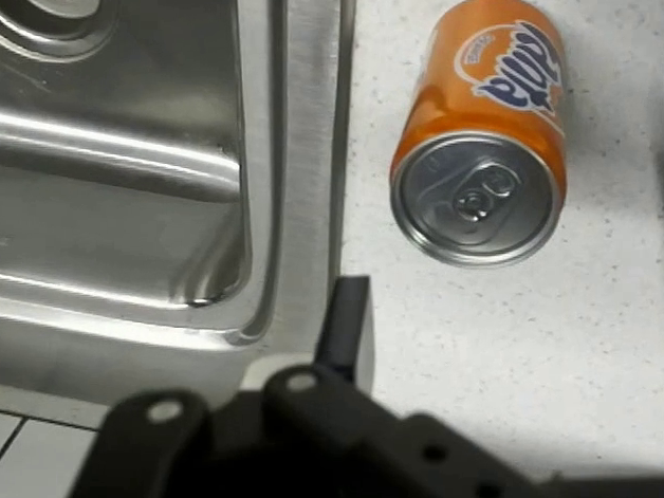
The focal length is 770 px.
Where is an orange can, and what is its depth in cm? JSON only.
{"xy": [477, 164], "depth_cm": 23.4}
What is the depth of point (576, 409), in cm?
45.4
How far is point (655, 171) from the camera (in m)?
0.35
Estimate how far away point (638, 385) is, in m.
0.43
